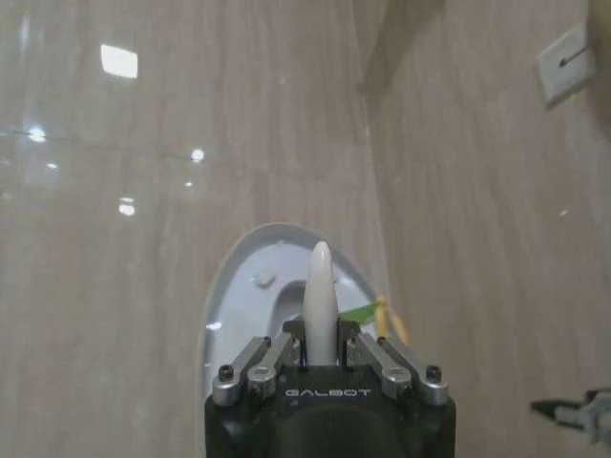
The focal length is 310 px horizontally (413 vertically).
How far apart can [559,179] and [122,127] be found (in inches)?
39.01

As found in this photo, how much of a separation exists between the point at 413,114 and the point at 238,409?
39.36 inches

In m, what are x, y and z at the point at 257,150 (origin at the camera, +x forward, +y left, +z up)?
(0.933, 0.142, 0.185)

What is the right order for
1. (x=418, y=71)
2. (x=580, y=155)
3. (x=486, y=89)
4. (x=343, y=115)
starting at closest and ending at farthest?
(x=580, y=155)
(x=486, y=89)
(x=418, y=71)
(x=343, y=115)

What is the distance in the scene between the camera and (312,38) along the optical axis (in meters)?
1.16

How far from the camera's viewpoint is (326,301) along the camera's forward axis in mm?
181

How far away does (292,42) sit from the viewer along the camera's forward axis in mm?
1107

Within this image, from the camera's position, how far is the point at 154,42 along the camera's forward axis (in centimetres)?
85.8

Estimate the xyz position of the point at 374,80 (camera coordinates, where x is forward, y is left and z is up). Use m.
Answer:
(1.152, -0.262, 0.426)

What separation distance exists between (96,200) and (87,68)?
0.855 ft

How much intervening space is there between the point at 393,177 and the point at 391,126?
0.448ft

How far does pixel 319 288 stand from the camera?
0.18 metres

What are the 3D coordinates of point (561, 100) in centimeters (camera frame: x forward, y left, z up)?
(62.3, -52.9, 20.2)

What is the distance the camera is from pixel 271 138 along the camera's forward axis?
3.173 feet

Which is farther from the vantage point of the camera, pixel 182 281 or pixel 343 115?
pixel 343 115

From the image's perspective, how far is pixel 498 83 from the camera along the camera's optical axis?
74.1 cm

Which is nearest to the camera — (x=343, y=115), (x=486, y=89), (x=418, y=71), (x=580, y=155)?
(x=580, y=155)

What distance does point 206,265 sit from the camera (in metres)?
0.78

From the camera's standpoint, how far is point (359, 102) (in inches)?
46.66

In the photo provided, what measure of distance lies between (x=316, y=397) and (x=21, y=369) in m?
0.71

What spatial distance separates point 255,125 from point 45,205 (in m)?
0.53

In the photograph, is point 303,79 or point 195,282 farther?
point 303,79

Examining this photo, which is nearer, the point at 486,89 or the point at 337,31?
the point at 486,89
